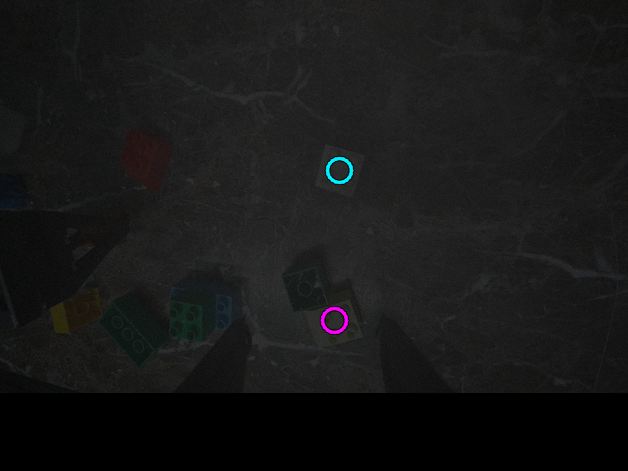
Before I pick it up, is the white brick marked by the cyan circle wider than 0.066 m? No.
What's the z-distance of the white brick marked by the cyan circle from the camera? 0.17 m.
